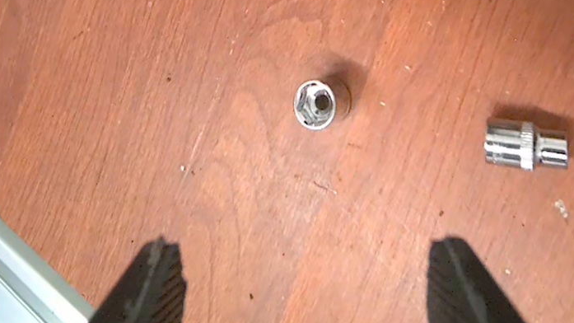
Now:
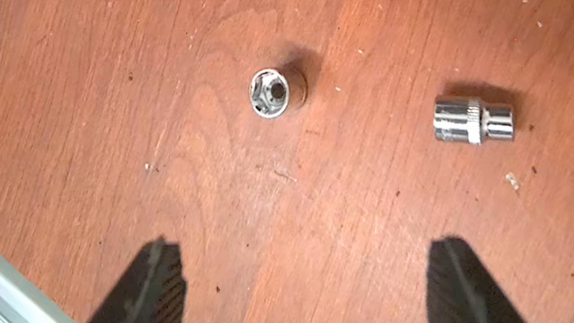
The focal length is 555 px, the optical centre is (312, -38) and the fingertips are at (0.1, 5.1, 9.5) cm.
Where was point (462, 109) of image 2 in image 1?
[515, 133]
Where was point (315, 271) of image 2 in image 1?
[352, 285]
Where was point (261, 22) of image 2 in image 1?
[305, 32]
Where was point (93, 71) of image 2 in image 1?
[130, 69]
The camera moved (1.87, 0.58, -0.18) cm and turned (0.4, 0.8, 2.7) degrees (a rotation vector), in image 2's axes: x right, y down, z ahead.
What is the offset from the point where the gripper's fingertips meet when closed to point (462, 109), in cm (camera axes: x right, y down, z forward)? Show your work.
Match in image 1: (515, 133)
Lens distortion: small
Without the rotation = (515, 133) rotated by (-0.4, -0.8, -2.7) degrees = (515, 127)
Disparity in x = 515 − 462 = 53 px
Pixels from centre = 515 − 312 = 203 px
Depth = (focal length × move right − pixels from centre × move ahead) / disparity = (555 × 1.87 − 203 × (-0.18)) / 53 = (1037.85 − (-36.54)) / 53 = 1074.39 / 53 = 20.3 cm
Right of the camera ≈ 5.5 cm
Down from the camera ≈ 5.0 cm
Offset = (right, down, depth) − fingertips = (5.5, 5.0, 20.3) − (0.1, 5.1, 9.5) = (5.4, -0.1, 10.8) cm
Between the fingers? no
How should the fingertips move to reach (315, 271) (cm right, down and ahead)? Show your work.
Match in image 1: (352, 285)
Lens distortion: small
Without the rotation = (352, 285) rotated by (-0.4, -0.8, -2.7) degrees = (360, 288)
Disparity in x = 360 − 315 = 45 px
Pixels from centre = 360 − 312 = 48 px
Depth = (focal length × move right − pixels from centre × move ahead) / disparity = (555 × 1.87 − 48 × (-0.18)) / 45 = (1037.85 − (-8.64)) / 45 = 1046.49 / 45 = 23.3 cm
Right of the camera ≈ 0.1 cm
Down from the camera ≈ 12.1 cm
Offset = (right, down, depth) − fingertips = (0.1, 12.1, 23.3) − (0.1, 5.1, 9.5) = (0.0, 7.0, 13.8) cm
Between the fingers? no
